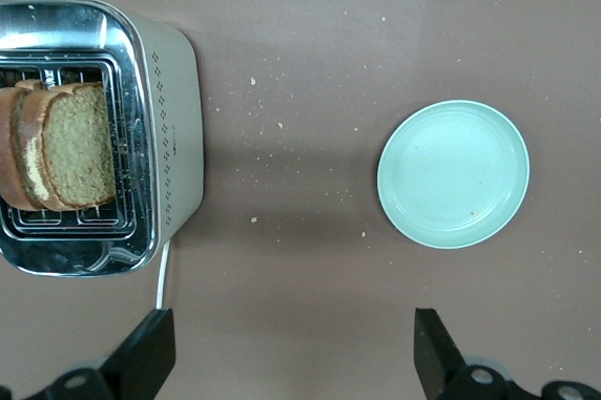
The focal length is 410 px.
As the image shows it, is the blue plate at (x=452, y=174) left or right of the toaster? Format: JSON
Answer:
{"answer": "right"}
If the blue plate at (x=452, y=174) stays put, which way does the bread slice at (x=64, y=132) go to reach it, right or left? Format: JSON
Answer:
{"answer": "right"}
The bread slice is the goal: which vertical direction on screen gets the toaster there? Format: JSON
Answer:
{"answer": "down"}
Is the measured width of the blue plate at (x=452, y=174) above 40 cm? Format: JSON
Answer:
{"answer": false}
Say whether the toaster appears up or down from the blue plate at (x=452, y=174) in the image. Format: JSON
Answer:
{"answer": "up"}
